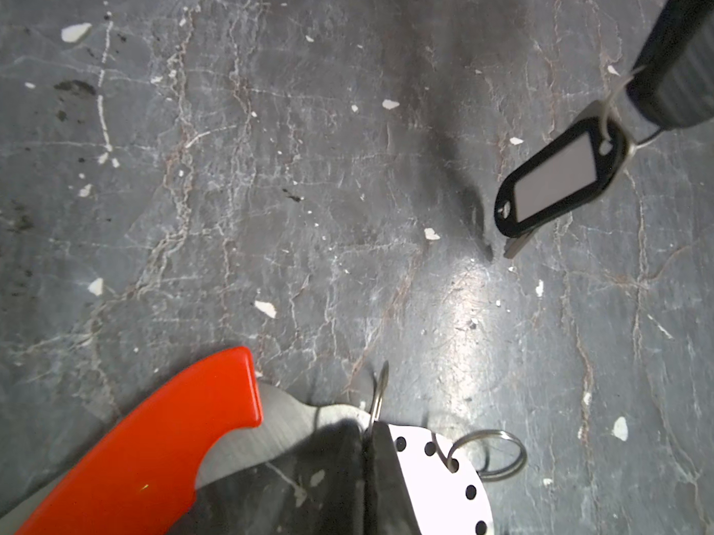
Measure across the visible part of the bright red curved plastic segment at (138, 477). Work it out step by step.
Physical span ≈ 2.7 cm
Edge pixels: (98, 443), (182, 514)
Span in the image = √((182 - 98)² + (514 - 443)²) = 110 px
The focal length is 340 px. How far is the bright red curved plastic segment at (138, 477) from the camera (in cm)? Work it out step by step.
Distance = focal length × physical span / span in the image = 340 × 2.7 / 110 = 8.3 cm
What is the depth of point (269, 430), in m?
0.097
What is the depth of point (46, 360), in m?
0.088
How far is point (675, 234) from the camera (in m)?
0.158
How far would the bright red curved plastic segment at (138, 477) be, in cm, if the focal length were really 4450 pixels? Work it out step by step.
Distance = focal length × physical span / span in the image = 4450 × 2.7 / 110 = 109.2 cm
